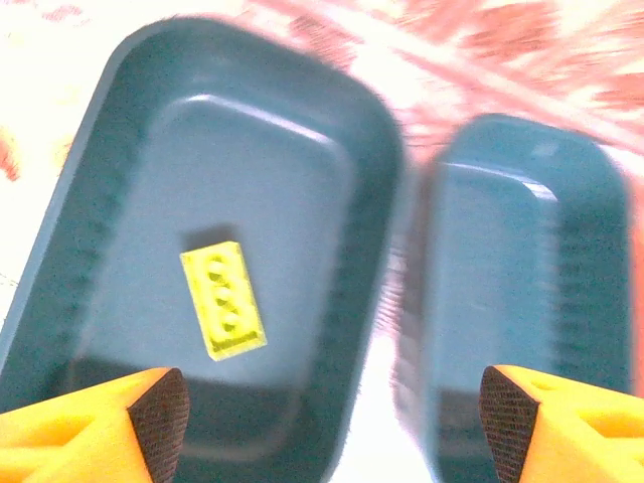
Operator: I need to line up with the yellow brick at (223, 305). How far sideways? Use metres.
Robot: left by 0.063
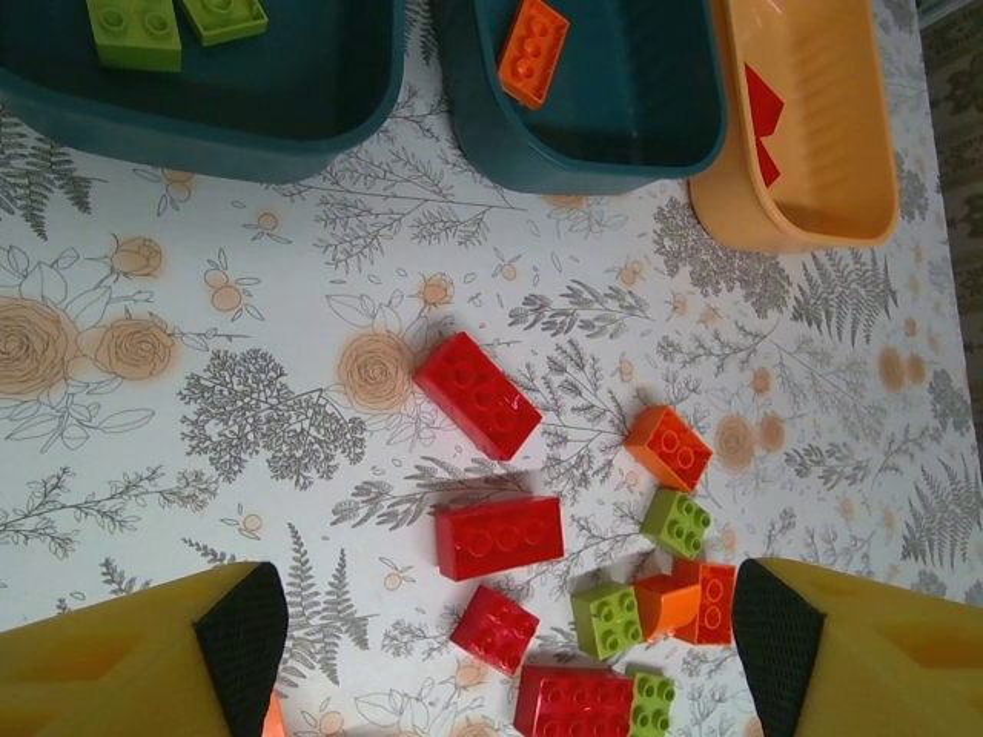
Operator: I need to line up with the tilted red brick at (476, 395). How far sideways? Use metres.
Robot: left by 0.013
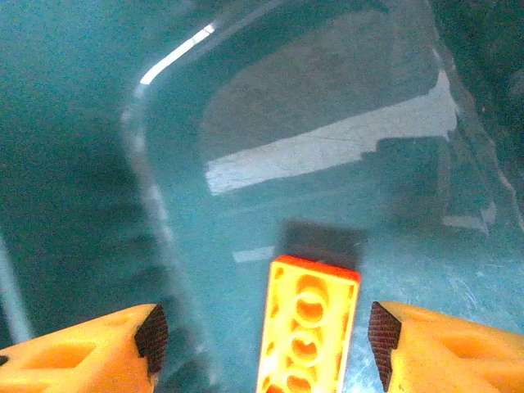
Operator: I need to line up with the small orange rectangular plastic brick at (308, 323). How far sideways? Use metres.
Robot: right by 0.015
